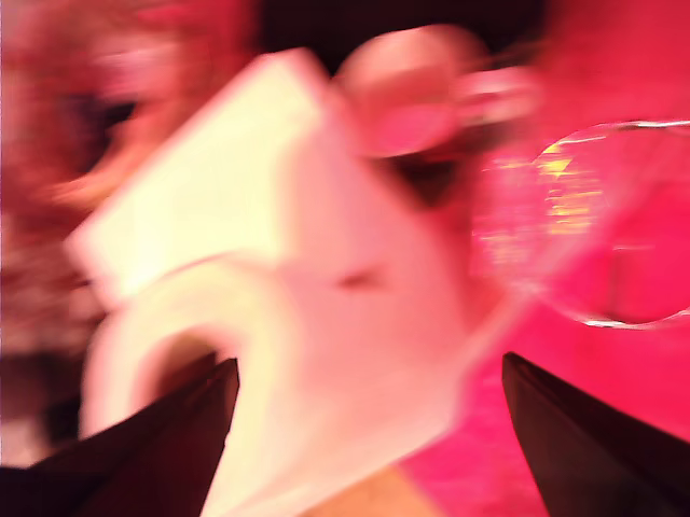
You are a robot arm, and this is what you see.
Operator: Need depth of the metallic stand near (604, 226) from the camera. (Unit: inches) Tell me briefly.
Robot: The z-distance from the camera to the metallic stand near (604, 226) is 12.7 inches.
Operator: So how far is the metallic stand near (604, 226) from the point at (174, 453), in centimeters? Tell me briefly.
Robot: Going straight from the metallic stand near (604, 226) to the point at (174, 453) covers 30.9 centimeters.
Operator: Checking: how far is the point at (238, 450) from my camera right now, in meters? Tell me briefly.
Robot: From the viewpoint of this photo, the point at (238, 450) is 0.167 meters away.
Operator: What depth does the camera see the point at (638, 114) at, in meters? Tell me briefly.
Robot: From the lens, the point at (638, 114) is about 0.323 meters away.
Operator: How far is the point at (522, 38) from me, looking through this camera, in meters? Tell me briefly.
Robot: The distance between the lens and the point at (522, 38) is 0.324 meters.
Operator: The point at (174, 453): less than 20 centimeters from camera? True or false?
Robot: True
